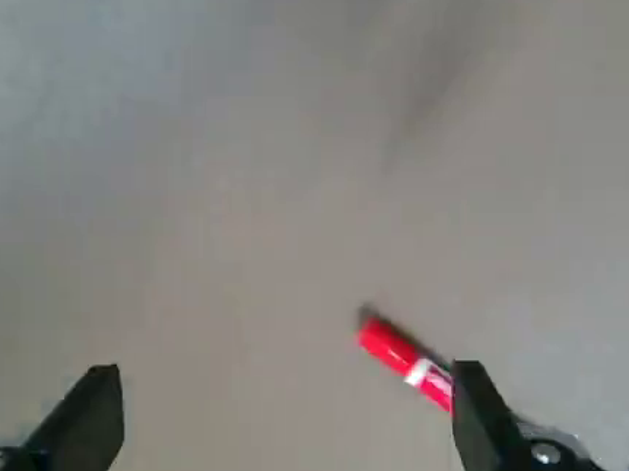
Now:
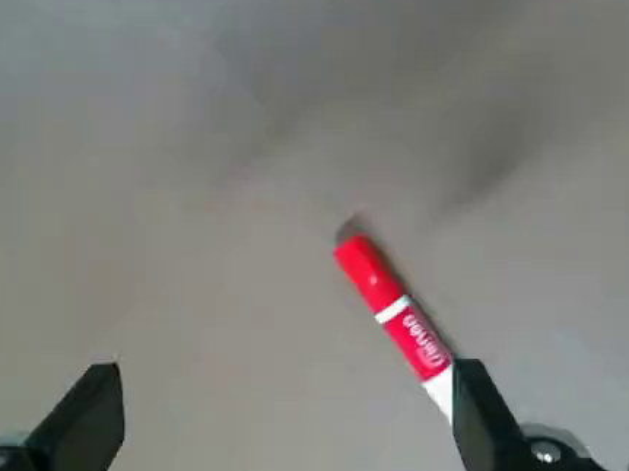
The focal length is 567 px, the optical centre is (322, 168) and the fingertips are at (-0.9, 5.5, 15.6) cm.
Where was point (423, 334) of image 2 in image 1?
[447, 386]
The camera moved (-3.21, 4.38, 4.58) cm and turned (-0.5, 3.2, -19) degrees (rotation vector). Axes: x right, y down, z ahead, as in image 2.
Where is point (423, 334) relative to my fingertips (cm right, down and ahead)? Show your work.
Match in image 1: (447, 386)
Lens distortion: small
Corrected for the turn = (447, 386) rotated by (0.5, -3.2, 19) degrees = (339, 402)
Parallax in x = 339 - 423 = -84 px
Pixels from centre = 339 - 322 = 17 px
Depth = (focal length × move right - pixels from centre × move ahead) / parallax = (567 × (-3.21) - 17 × 4.58) / (-84) = (-1820.07 - 77.86) / (-84) = -1897.93 / (-84) = 22.6 cm
Right of the camera = (x - centre x) × depth / focal length = (423 - 322) × 22.6 / 567 = 4.0 cm
Down from the camera = (y - centre y) × depth / focal length = (334 - 168) × 22.6 / 567 = 6.6 cm
Offset = (right, down, depth) - fingertips = (4.0, 6.6, 22.6) - (-0.9, 5.5, 15.6) = (4.9, 1.1, 7.0) cm
Would closing now pinch that exact spot? no
